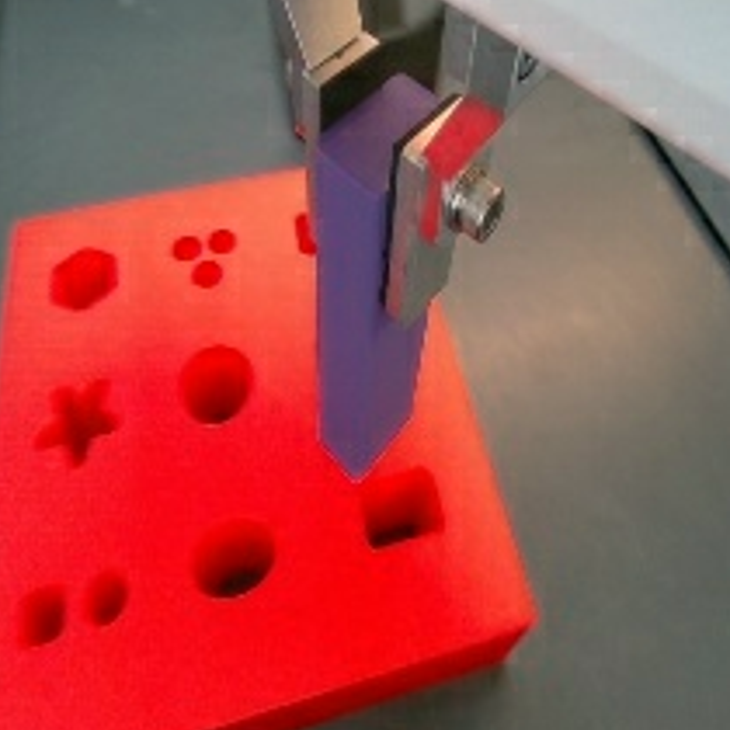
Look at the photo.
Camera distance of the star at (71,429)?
Around 26.4 cm.
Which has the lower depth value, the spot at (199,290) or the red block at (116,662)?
The red block at (116,662), by the look of it.
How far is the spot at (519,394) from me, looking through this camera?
About 33.9 cm from the camera.
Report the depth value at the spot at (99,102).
It's about 43.9 cm away.
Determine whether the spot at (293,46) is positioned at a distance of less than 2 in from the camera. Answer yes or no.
no
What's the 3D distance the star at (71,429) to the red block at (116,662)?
9.8 cm
